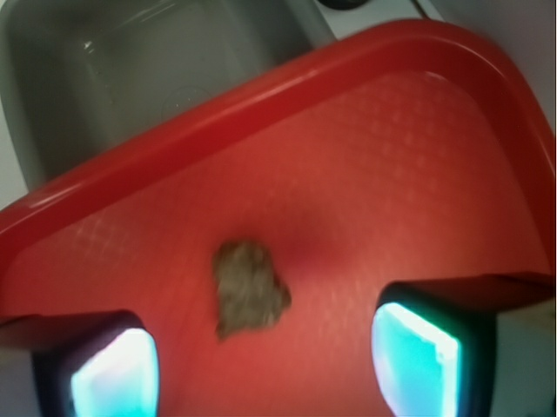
Find the distance between pixel (x=306, y=259) and the camera. -> 12.9 cm
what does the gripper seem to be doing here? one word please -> grasping
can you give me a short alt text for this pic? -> gripper above a small brown lump on a red tray
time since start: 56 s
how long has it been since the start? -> it's been 56 seconds since the start.
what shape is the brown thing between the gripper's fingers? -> it's an irregular, lumpy blob with uneven edges.
